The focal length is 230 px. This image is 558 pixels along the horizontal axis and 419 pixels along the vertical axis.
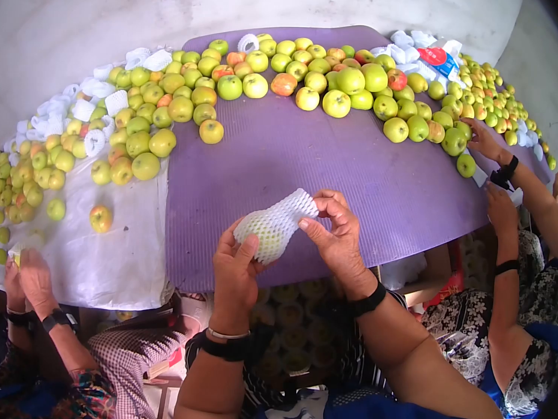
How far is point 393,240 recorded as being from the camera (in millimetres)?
415

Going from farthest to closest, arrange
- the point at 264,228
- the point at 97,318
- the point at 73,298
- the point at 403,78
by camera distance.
the point at 97,318, the point at 403,78, the point at 73,298, the point at 264,228

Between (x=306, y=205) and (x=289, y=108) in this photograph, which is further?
(x=289, y=108)

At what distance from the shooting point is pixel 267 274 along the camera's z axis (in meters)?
0.38

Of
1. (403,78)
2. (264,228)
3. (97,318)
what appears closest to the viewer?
(264,228)

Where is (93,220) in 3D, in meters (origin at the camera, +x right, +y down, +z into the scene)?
(-0.399, 0.027, 0.379)

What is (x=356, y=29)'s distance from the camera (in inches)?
26.29

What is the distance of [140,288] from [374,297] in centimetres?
39.7

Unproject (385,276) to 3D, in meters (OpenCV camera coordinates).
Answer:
(0.374, 0.230, 0.713)

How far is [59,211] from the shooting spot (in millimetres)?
399

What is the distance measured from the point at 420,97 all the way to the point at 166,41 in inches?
34.81

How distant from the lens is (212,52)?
571 millimetres

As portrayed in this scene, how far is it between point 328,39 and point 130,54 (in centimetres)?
68.6

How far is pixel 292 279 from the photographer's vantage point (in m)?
0.38

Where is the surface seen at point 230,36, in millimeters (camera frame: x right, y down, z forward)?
(-151, -603, 621)

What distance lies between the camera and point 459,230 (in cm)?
41.7

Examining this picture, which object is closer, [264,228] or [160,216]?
[264,228]

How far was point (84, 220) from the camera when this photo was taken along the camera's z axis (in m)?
0.42

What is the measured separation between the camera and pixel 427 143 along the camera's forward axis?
0.51 meters

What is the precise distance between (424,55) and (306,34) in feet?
1.48

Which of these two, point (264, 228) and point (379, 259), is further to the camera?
point (379, 259)

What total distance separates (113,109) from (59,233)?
0.39 m

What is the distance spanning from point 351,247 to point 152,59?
28.25 inches
